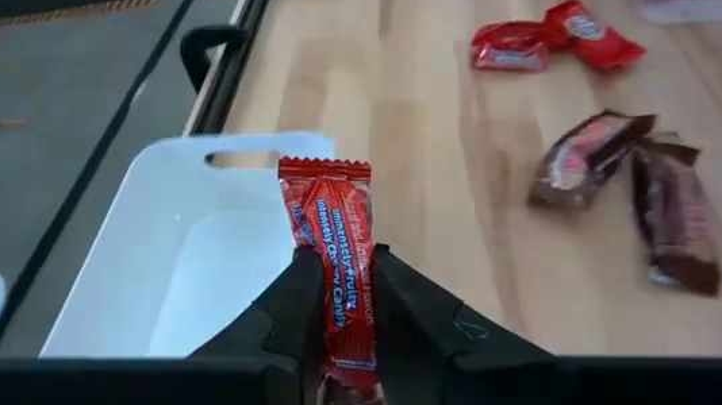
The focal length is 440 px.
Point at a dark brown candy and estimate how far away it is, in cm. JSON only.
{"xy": [582, 159], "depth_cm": 27.8}
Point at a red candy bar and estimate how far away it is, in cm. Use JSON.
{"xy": [323, 185], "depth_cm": 10.7}
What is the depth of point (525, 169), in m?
0.32
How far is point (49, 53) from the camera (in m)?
2.56
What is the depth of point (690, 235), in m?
0.24
